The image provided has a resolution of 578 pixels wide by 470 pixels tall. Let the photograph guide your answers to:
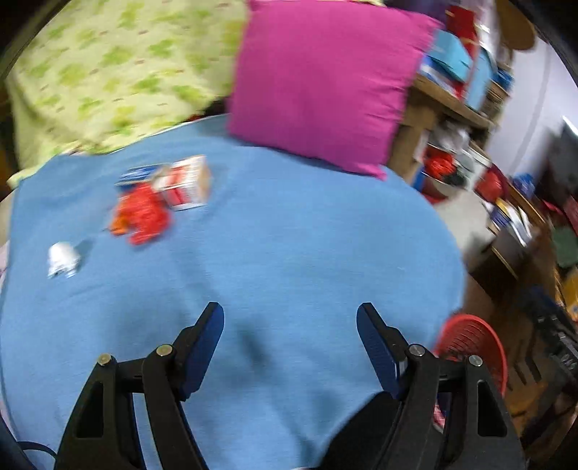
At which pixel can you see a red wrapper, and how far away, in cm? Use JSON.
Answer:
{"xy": [145, 213], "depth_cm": 25.1}

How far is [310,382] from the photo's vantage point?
0.603 feet

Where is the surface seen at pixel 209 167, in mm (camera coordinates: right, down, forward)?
(-149, -152, 379)

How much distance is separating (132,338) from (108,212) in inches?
9.83

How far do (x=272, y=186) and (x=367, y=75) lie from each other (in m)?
0.248

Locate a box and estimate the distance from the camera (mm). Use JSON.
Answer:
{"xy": [188, 182], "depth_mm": 275}

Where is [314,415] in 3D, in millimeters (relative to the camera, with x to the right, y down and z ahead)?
(24, 157, 163)

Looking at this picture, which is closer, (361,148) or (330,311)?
(330,311)

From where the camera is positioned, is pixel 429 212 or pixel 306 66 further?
pixel 429 212

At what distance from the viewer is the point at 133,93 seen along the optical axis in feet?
1.675

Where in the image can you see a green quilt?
[108, 72]

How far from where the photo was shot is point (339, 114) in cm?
31.0

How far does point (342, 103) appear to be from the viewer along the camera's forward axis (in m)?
0.295

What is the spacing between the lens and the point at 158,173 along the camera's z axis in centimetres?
29.9

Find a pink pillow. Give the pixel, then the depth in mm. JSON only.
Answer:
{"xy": [318, 83], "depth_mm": 287}

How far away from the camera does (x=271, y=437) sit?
147 mm

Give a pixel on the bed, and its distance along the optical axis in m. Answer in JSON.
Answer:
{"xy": [289, 253], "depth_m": 0.277}

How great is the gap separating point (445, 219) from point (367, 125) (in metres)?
1.113

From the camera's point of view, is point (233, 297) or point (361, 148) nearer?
point (233, 297)

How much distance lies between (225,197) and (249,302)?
17.7 centimetres

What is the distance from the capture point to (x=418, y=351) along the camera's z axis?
6.8 centimetres

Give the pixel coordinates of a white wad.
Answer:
[63,258]

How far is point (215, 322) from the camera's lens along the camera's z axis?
0.335 feet
